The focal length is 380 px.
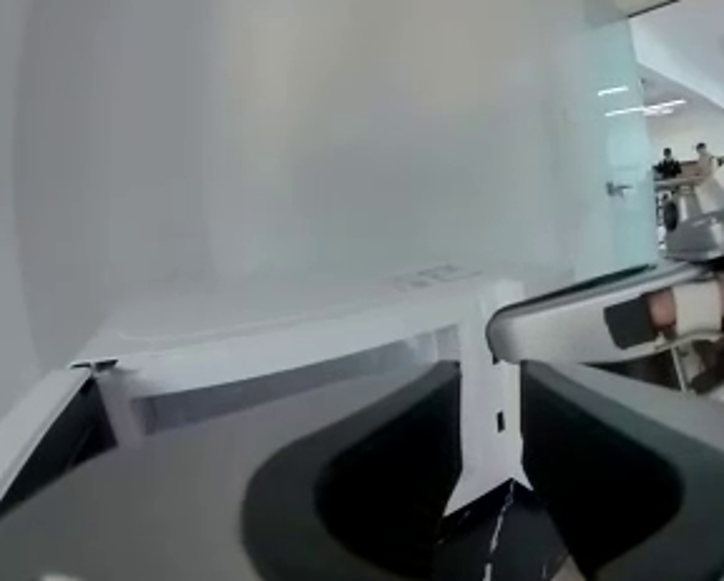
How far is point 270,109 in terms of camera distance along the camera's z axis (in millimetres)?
1101

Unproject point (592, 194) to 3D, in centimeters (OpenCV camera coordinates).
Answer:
(122.7, -47.3, 175.0)

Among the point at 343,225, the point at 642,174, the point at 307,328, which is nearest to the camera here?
the point at 307,328

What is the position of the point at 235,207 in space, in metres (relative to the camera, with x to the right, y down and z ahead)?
(-0.374, -0.225, 1.122)

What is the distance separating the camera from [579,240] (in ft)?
5.721

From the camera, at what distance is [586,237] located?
1.768 m

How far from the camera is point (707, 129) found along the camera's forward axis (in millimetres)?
2189

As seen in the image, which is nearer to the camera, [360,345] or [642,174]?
[360,345]

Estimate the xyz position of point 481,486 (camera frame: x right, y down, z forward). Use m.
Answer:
(0.111, 0.211, 0.387)

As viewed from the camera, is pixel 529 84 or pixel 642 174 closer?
pixel 529 84

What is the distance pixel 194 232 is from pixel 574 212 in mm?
1671

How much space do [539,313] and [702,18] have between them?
128.57 inches

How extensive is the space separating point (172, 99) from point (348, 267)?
28.75 inches

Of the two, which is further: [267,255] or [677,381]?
[267,255]

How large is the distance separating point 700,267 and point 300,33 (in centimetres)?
130.5

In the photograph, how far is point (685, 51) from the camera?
5.877 ft

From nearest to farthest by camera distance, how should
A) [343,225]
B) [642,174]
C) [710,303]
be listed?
[710,303] < [343,225] < [642,174]

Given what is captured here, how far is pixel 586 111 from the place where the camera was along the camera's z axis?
1671mm

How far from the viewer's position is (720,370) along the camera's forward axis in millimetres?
142

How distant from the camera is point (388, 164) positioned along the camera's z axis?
4.194ft

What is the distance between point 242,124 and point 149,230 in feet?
1.290

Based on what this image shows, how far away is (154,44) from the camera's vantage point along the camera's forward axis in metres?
0.938

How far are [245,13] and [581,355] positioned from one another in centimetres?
130.2
